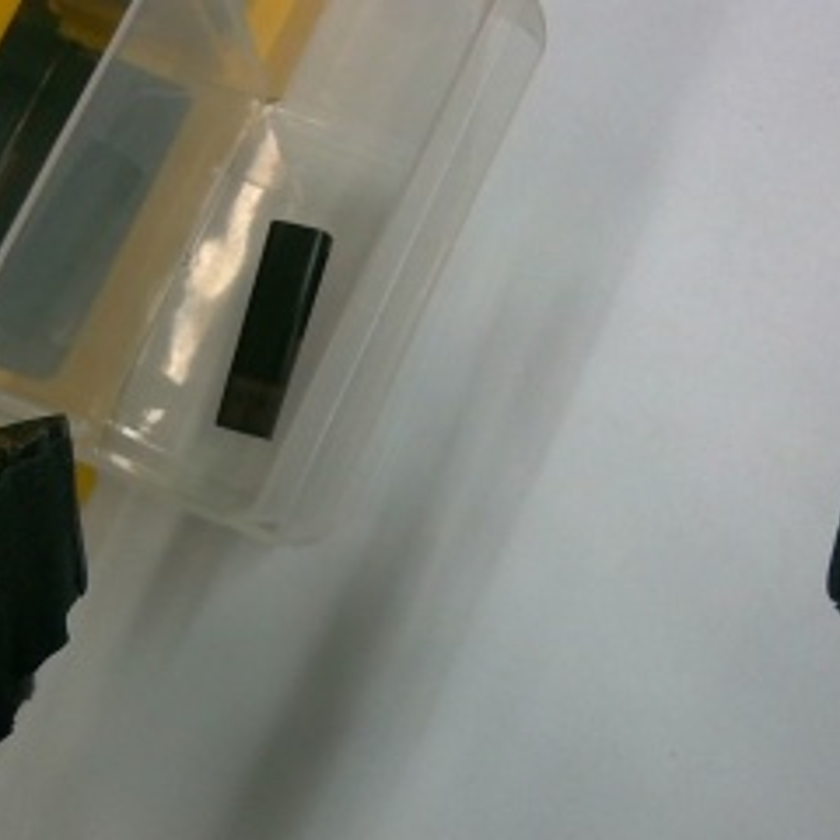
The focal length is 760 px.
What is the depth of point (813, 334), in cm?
23.4
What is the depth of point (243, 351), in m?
0.21
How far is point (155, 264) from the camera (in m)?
0.23
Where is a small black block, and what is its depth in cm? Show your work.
Pixel: (278, 323)
Opposite edges: (245, 430), (303, 225)
Size in the image = √((303 − 245)² + (430 − 225)²) = 213 px
Real size ≈ 6.0 cm
Depth = focal length × real size / size in the image = 760 × 6.0 / 213 = 21.4 cm
